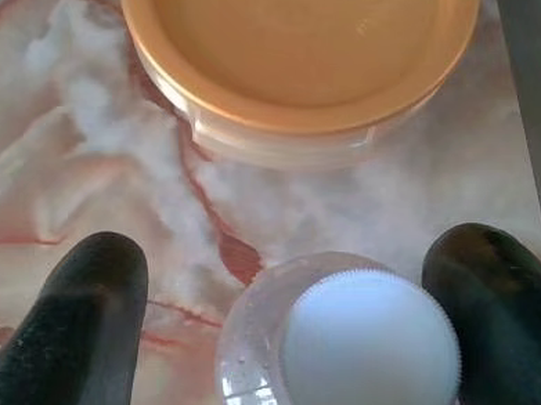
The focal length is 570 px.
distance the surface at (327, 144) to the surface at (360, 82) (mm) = 26
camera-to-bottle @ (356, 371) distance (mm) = 80
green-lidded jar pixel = no green-lidded jar in this image
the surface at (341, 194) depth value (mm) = 240
